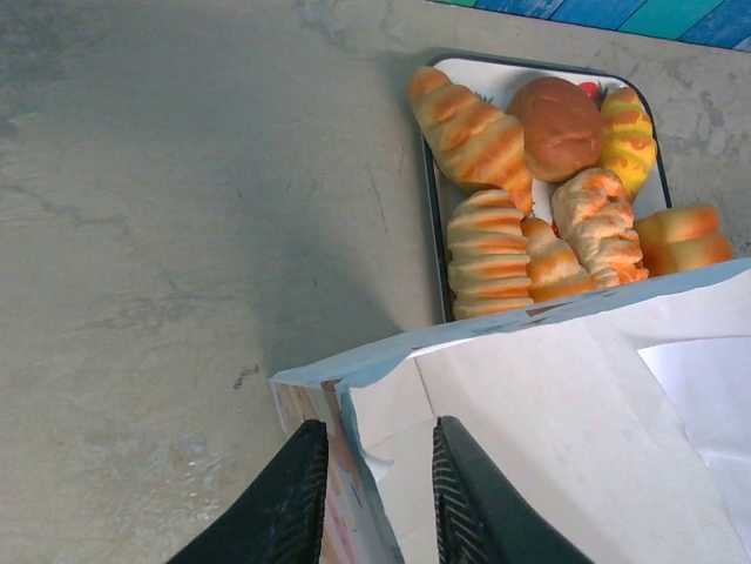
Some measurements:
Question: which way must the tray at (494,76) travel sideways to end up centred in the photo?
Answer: left

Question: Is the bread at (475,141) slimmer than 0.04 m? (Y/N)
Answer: N

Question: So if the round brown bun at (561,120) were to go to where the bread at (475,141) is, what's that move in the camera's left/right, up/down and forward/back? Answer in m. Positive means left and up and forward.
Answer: 0.082, -0.030, -0.036

